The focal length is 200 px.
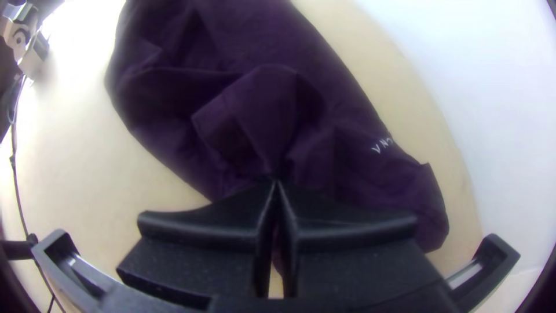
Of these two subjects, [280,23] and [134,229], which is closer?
[134,229]

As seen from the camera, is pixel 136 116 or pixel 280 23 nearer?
pixel 136 116

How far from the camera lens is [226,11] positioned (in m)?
0.215

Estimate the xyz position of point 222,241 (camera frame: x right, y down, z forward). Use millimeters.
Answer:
(-12, 23, 37)

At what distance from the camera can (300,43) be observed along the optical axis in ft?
0.746

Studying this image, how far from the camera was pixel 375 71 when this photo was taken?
279mm

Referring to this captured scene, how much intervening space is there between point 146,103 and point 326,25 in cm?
28.8

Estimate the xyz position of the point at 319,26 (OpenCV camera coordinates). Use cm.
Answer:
(6.7, -17.1, 28.4)

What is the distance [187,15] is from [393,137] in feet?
1.034

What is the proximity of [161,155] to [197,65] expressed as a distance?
0.100 metres

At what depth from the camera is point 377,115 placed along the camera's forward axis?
0.226 meters

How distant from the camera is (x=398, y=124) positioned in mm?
254

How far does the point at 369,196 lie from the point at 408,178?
0.152 ft

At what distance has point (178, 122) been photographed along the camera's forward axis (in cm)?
16.5

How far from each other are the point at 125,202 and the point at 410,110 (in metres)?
0.404

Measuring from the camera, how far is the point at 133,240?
5.30 inches

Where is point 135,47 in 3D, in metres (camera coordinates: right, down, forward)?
(-0.162, -0.097, 0.167)

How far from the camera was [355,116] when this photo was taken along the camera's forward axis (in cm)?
21.0

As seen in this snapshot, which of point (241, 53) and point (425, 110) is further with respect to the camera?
point (425, 110)

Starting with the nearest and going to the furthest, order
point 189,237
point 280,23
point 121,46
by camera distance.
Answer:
point 189,237 < point 121,46 < point 280,23

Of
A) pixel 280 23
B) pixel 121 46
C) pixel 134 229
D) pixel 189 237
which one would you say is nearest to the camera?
pixel 189 237

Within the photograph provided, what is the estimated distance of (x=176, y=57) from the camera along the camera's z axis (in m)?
0.184

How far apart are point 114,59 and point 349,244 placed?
266mm
